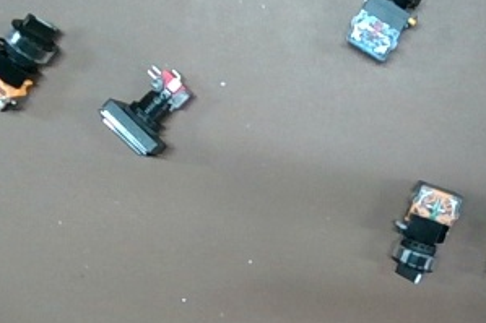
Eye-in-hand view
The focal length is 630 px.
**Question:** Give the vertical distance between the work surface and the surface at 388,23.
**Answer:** 0.027 m.

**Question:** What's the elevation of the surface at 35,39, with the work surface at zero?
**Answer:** 0.025 m.

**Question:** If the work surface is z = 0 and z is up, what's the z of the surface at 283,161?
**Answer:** 0.000 m.

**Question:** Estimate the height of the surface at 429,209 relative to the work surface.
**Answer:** 0.025 m.

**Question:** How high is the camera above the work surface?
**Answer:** 0.503 m.

